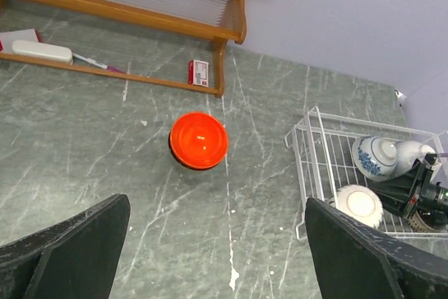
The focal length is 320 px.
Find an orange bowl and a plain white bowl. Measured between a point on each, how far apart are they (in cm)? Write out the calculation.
Orange bowl: at (198, 140), depth ≈ 63.5 cm
Plain white bowl: at (359, 202), depth ≈ 65.6 cm
Offset across the image ≈ 35.1 cm
Depth offset = 65.6 − 63.5 = 2.1 cm
Distance = √(offset across the image² + depth offset²) = √(35.1² + 2.1²) = 35.2 cm
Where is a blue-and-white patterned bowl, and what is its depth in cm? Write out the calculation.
Pixel: (373, 154)
Edges: (374, 136), (374, 180)
Size in pixels = 180 − 136 = 44 px
Physical size ≈ 10.6 cm
Distance = focal length × physical size / size in pixels = 320 × 10.6 / 44 = 77.1 cm
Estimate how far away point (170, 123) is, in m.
0.70
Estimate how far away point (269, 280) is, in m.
0.63
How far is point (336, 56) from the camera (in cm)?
90.0
